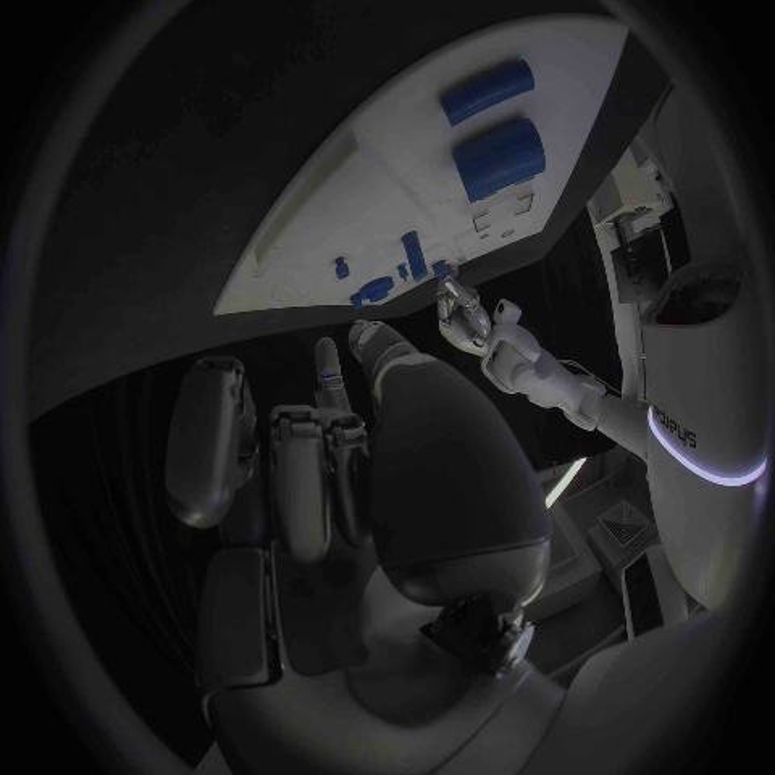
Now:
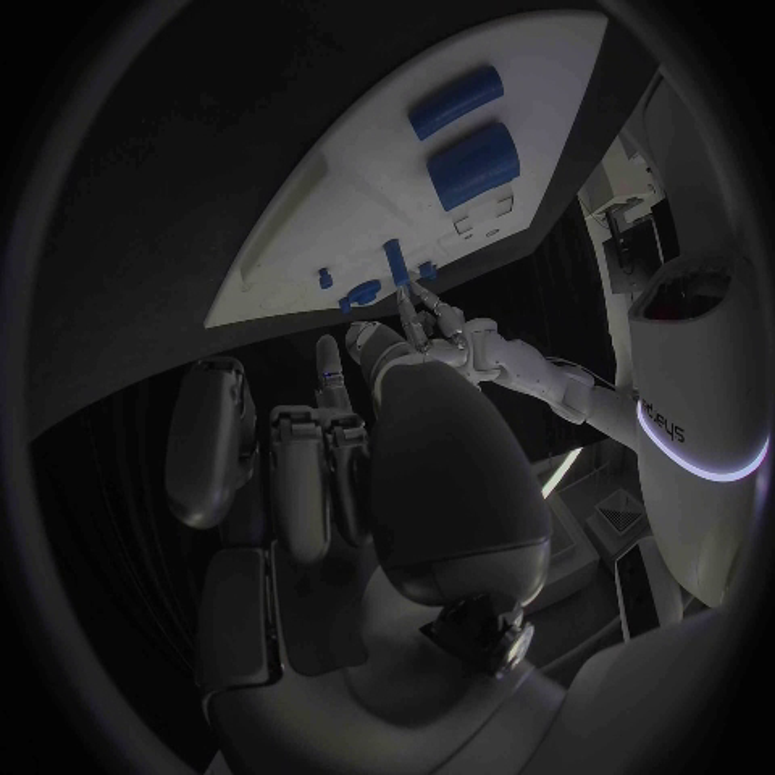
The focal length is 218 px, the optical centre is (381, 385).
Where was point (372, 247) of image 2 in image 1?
[390, 239]
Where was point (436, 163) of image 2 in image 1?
[462, 154]
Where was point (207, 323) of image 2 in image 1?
[217, 310]
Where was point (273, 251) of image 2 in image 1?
[292, 232]
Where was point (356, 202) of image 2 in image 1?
[380, 187]
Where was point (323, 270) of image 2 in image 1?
[340, 259]
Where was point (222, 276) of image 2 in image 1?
[235, 259]
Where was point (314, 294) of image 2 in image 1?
[328, 285]
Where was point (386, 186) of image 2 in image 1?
[410, 175]
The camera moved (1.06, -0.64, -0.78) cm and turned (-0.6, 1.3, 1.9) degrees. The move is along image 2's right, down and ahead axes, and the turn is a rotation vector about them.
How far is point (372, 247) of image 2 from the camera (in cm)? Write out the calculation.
Same point in image 1: (390, 239)
Lens distortion: too large to triangulate
Depth by eye ≈ 20.7 cm
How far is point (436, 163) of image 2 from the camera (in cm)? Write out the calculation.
Same point in image 1: (462, 154)
Lens distortion: too large to triangulate
Depth by eye ≈ 11.9 cm
